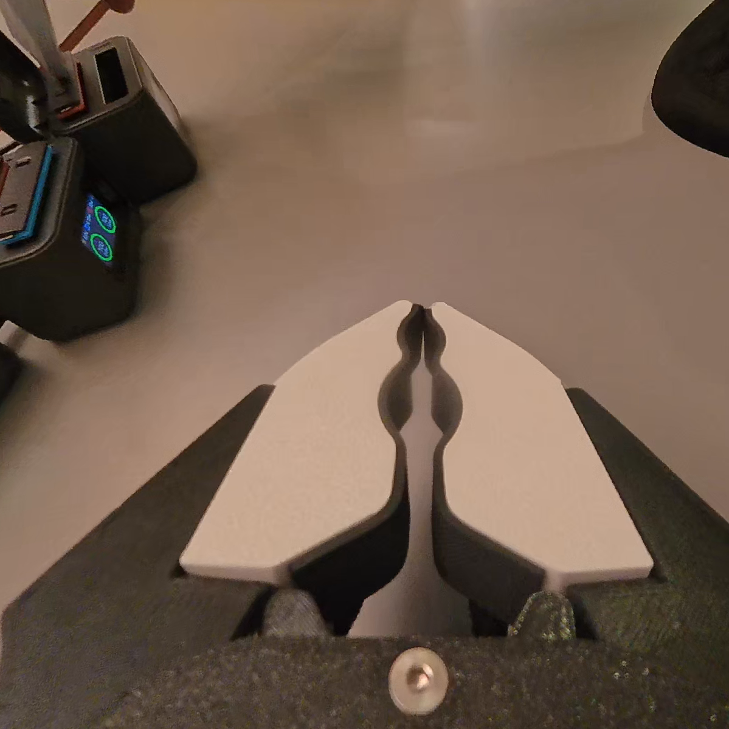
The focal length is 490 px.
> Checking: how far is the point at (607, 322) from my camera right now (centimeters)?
approx. 17.1 cm
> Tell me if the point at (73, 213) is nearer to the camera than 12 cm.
no
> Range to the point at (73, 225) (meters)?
approx. 0.215 m
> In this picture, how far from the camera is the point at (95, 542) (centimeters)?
approx. 7.2 cm
